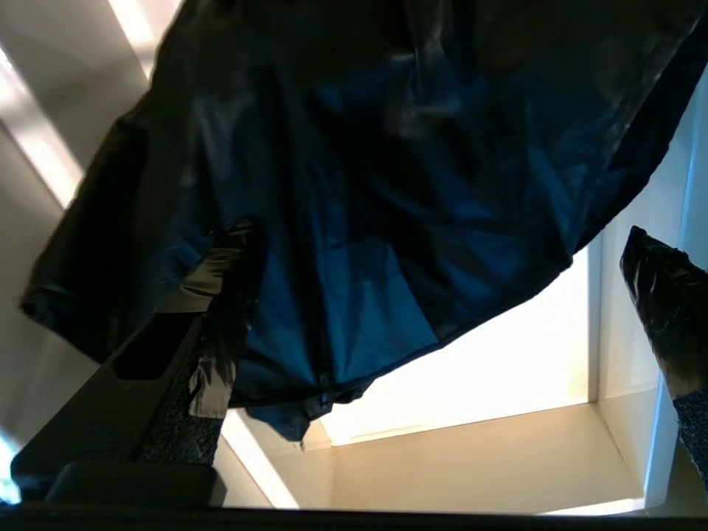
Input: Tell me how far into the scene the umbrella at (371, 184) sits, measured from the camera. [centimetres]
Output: 13.6 cm, roughly.
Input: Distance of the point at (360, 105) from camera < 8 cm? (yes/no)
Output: no
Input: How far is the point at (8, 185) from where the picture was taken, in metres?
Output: It's 0.153 m away.
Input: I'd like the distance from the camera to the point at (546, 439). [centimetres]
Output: Approximately 28.6 cm.
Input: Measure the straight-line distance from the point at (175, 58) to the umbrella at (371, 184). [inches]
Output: It comes to 2.8 in.
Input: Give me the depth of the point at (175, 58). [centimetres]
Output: 14.8 cm, roughly.
